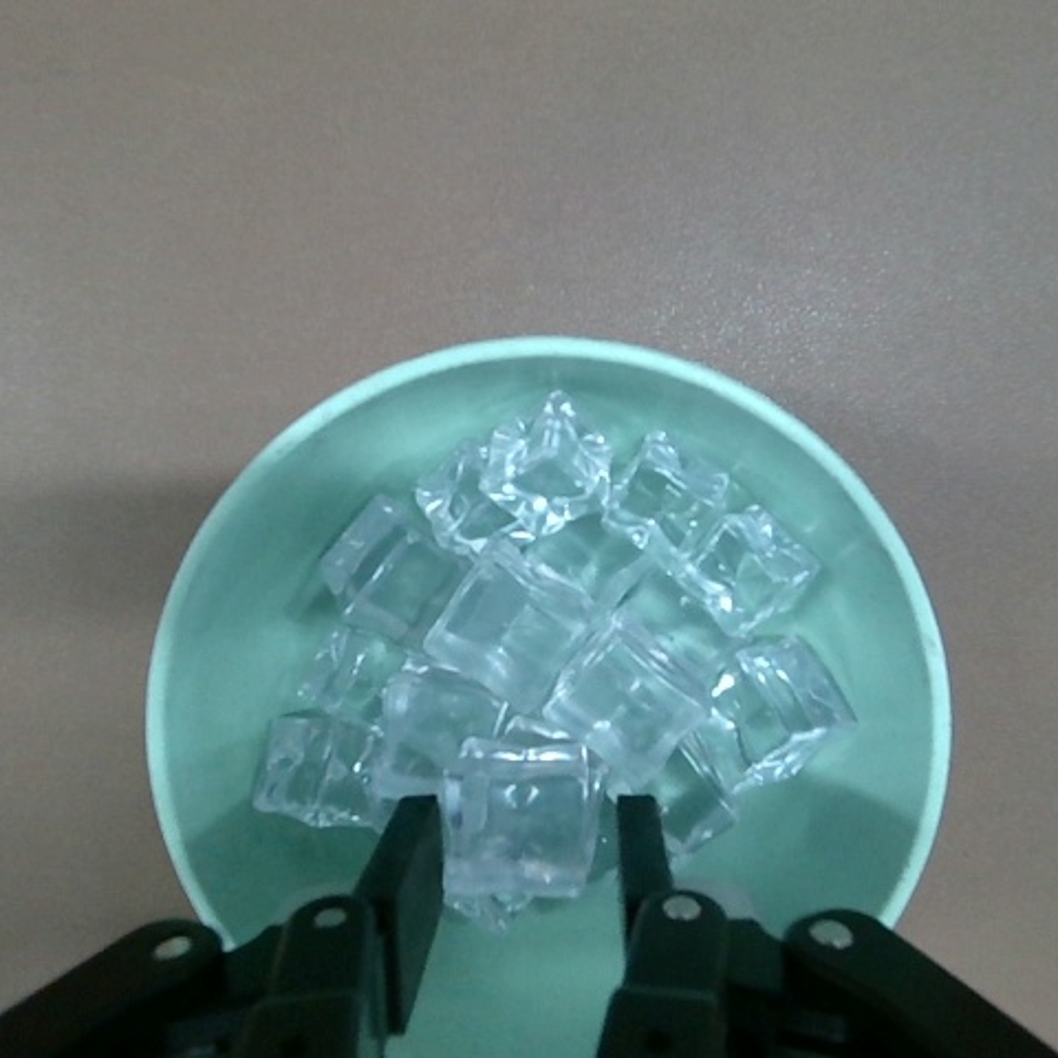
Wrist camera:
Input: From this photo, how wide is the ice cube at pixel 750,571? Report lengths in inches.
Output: 0.8 in
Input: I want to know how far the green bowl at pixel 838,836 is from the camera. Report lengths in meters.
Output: 0.156 m
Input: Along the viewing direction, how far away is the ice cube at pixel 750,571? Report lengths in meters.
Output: 0.161 m
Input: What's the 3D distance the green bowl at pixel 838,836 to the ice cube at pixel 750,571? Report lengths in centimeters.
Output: 5.1 cm
